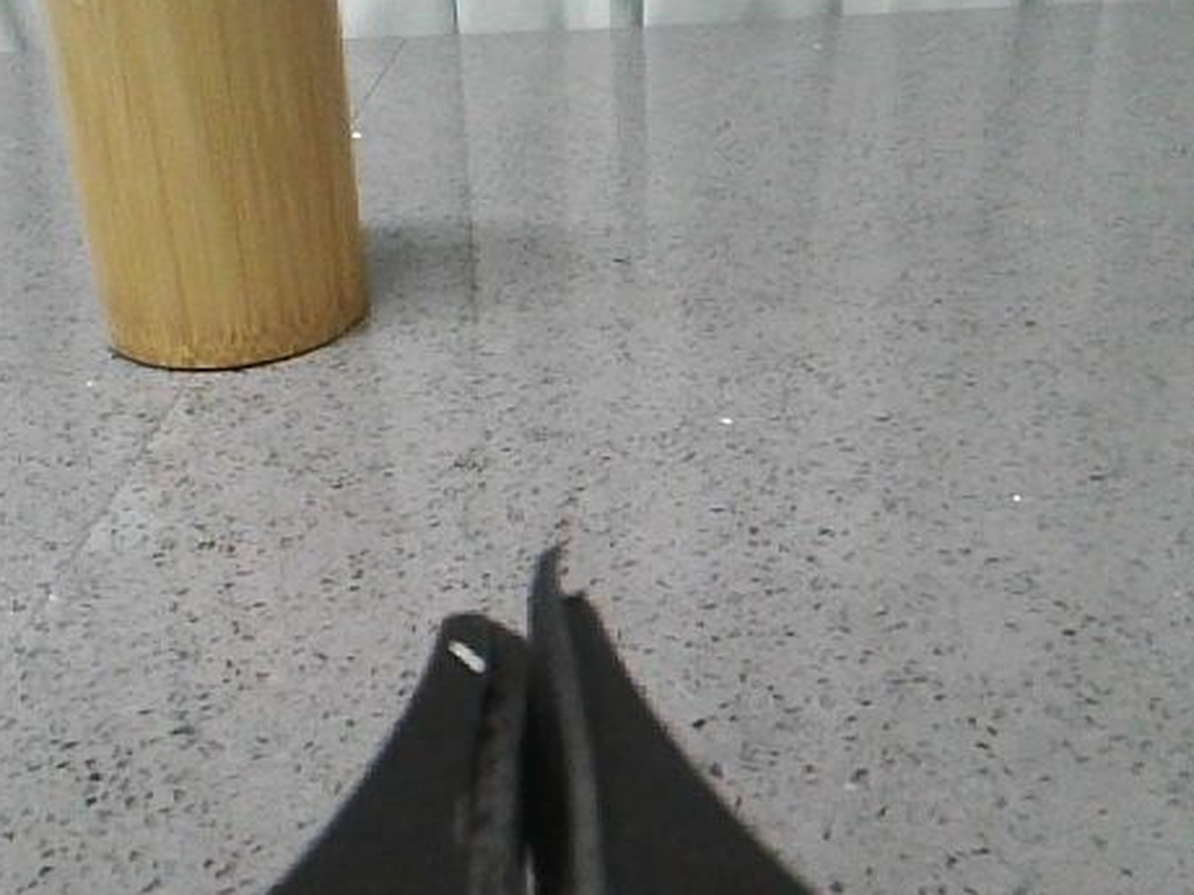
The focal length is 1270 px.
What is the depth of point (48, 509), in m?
0.305
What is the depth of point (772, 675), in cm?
23.6
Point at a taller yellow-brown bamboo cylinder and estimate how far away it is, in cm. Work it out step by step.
Position in the image: (198, 110)
Opposite edges: (64, 127), (345, 96)
Size in the image = sqrt((345 - 64)^2 + (127 - 96)^2) = 283 px
Real size ≈ 7.6 cm
Depth = focal length * real size / size in the image = 1270 * 7.6 / 283 = 34.1 cm
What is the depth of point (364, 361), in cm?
36.7
